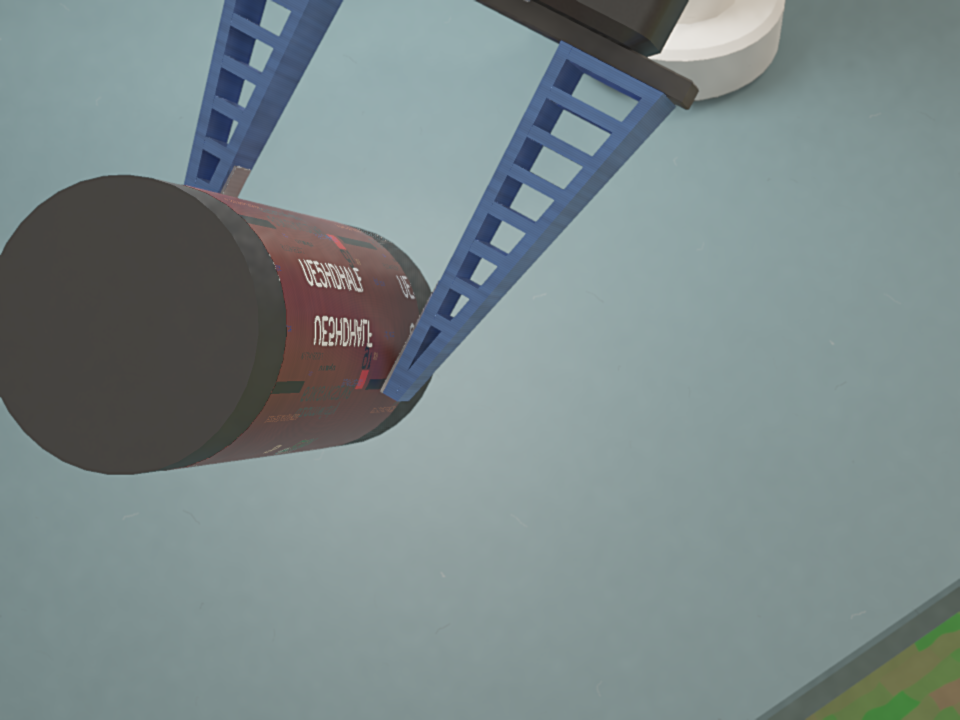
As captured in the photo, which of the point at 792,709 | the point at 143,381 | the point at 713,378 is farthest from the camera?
the point at 713,378

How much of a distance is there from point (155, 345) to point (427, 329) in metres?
0.091

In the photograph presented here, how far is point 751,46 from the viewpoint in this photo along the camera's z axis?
87.8 cm

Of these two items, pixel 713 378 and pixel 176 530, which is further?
pixel 713 378

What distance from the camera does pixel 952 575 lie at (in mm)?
700

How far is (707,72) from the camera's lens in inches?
34.53

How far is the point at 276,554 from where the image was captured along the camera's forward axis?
0.713 m

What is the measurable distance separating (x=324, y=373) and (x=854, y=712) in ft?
4.358

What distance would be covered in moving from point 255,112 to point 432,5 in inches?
21.57

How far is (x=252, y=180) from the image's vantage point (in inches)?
33.95

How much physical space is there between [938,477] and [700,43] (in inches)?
10.55

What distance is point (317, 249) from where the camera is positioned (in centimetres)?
38.0

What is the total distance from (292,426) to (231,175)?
0.274ft

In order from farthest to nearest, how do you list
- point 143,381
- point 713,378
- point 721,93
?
point 721,93
point 713,378
point 143,381

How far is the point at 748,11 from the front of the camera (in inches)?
34.96

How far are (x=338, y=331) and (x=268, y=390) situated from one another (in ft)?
0.118

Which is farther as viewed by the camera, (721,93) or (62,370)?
(721,93)

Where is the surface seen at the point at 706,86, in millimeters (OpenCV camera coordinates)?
(118, -142, 884)

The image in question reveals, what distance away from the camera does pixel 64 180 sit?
0.865m

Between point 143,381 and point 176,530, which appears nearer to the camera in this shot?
point 143,381

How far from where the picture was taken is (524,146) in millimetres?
406

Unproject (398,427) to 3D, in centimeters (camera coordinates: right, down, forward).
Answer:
(-3.6, 3.0, 75.6)

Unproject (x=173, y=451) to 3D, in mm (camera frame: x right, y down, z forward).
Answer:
(-61, 18, 337)
